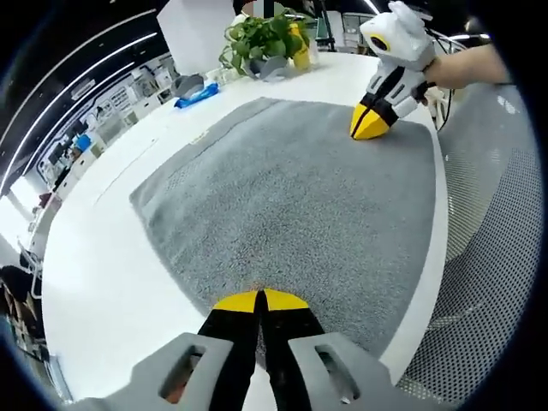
nearer to lens (the point at <186, 233> / the point at <191, 103>): the point at <186, 233>
camera range to the point at <272, 56>: 16 inches
measured depth of the point at <276, 103>: 13 inches
the point at <199, 111> ↔ the point at <186, 233> distance: 16 inches
